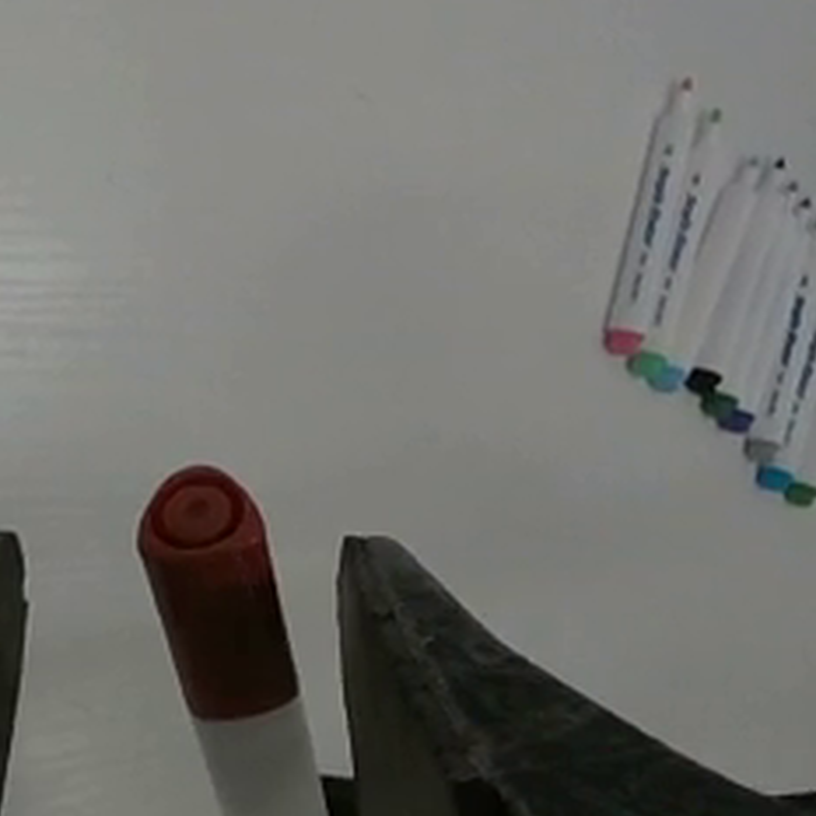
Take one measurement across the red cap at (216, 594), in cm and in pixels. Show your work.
Actual size ≈ 1.3 cm
Opposite edges: (158, 612), (271, 577)
Size in the image = √((271 - 158)² + (612 - 577)²) = 118 px
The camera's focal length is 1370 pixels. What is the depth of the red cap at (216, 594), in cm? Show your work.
Distance from the camera = focal length × actual size / size in the image = 1370 × 1.3 / 118 = 15.1 cm
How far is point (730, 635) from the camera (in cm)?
53.9
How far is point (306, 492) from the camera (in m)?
0.39
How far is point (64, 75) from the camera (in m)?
0.34
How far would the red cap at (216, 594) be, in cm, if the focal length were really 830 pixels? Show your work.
Distance from the camera = focal length × actual size / size in the image = 830 × 1.3 / 118 = 9.1 cm
